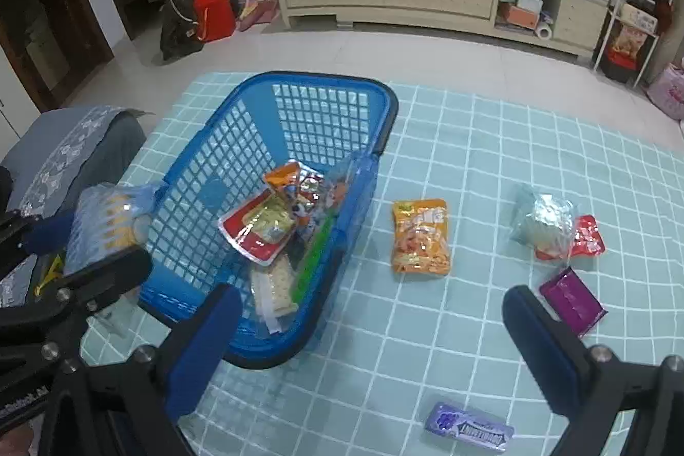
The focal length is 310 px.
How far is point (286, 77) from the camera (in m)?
0.309
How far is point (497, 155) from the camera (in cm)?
39.5
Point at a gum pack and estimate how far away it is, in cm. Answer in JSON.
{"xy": [470, 428], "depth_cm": 20.5}
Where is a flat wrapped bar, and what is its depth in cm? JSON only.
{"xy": [573, 299], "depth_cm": 27.2}
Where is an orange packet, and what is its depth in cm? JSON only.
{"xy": [420, 238], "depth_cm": 32.5}
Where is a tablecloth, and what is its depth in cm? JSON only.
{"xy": [473, 154], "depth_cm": 39.6}
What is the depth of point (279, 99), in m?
0.334
